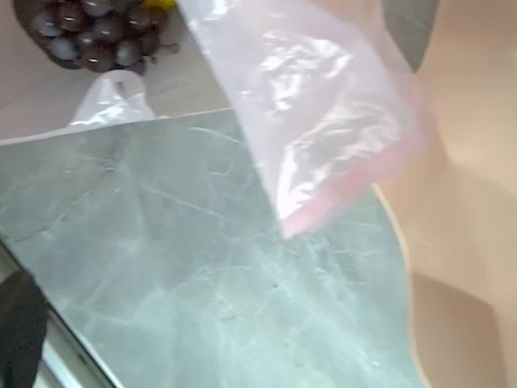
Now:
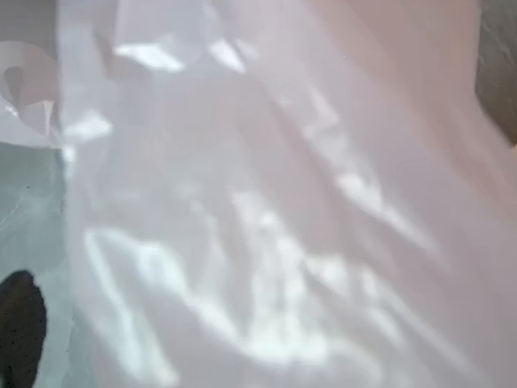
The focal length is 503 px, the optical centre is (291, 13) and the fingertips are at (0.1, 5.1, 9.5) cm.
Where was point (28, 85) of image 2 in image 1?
[128, 88]
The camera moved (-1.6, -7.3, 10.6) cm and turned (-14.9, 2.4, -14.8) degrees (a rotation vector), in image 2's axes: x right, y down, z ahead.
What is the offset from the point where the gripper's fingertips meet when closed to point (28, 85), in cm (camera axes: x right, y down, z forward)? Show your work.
In image 1: (128, 88)
Lens distortion: small
Without the rotation = (128, 88) rotated by (14.9, -2.4, 14.8) degrees = (106, -90)
Shift in y = -90 - 85 = -175 px
Pixels from centre = -90 - 13 = -103 px
Depth = (focal length * move down - pixels from centre * move ahead) / shift = (503 * (-7.3) - (-103) * 10.6) / (-175) = (-3671.9 - (-1091.8)) / (-175) = -2580.1 / (-175) = 14.7 cm
Right of the camera = (x - centre x) * depth / focal length = (28 - 291) * 14.7 / 503 = -7.7 cm
Down from the camera = (y - centre y) * depth / focal length = (85 - 13) * 14.7 / 503 = 2.1 cm
Offset = (right, down, depth) - fingertips = (-7.7, 2.1, 14.7) - (0.1, 5.1, 9.5) = (-7.8, -3.0, 5.2) cm
Between the fingers? no
